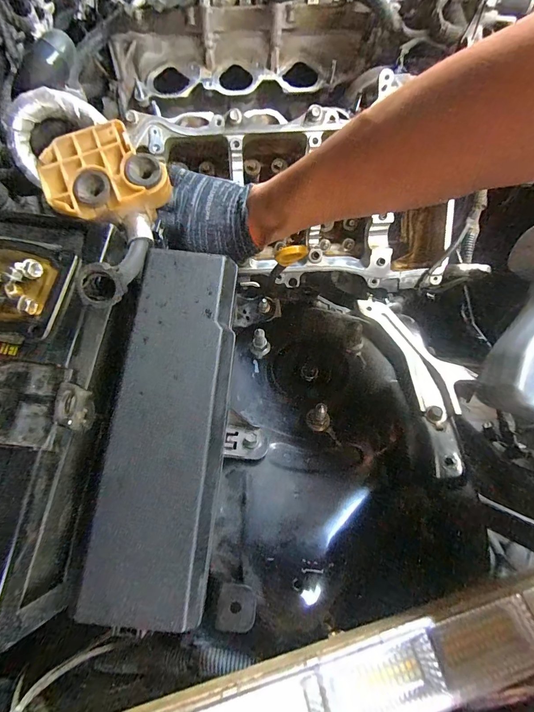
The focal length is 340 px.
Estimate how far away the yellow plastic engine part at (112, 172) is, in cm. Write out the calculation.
Edge pixels: (38, 173), (168, 173)
True size ~ 9.8 cm
Apparent size = 168 - 38 = 130 px
Depth = focal length * true size / apparent size = 340 * 9.8 / 130 = 25.6 cm
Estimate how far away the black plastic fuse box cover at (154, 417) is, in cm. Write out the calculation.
Edge pixels: (197, 254), (134, 629)
True size ~ 25.3 cm
Apparent size = sqrt((197 - 134)**2 + (629 - 254)**2) = 380 px
Depth = focal length * true size / apparent size = 340 * 25.3 / 380 = 22.6 cm
